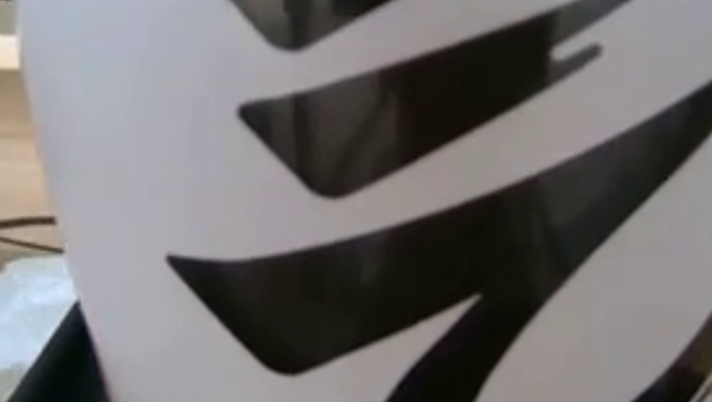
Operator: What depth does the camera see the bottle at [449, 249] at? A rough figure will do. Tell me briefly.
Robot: 6cm, roughly.
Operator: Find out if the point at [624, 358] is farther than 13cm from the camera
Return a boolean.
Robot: false
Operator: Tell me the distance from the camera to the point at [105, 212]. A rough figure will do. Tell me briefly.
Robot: Depth: 6cm.
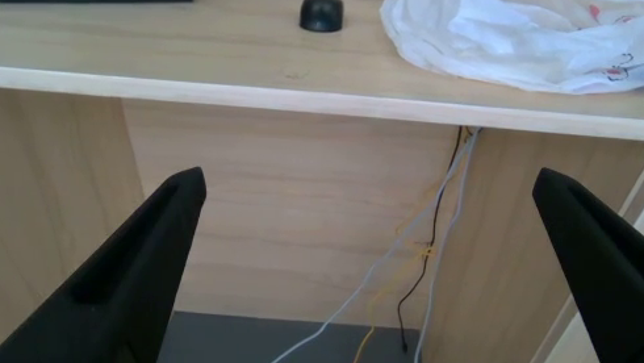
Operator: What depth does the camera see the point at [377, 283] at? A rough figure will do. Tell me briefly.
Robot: 113cm, roughly.
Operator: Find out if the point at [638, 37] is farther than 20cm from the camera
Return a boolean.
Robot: true
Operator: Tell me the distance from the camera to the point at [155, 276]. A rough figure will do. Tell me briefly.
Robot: Depth: 9cm.
